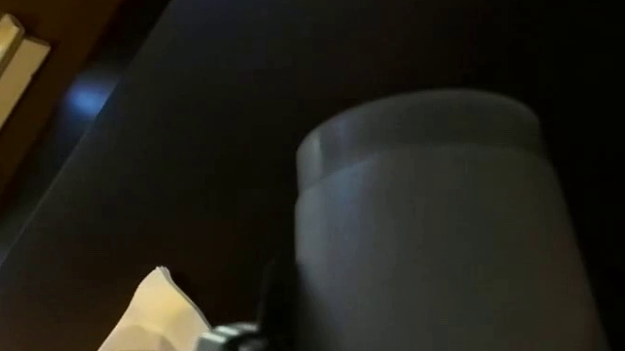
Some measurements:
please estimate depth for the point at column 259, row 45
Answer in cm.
around 44.6 centimetres
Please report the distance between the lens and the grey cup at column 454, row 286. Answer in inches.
around 5.3 inches
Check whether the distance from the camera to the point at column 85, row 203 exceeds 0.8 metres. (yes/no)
no
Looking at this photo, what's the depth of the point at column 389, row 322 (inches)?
around 5.2 inches
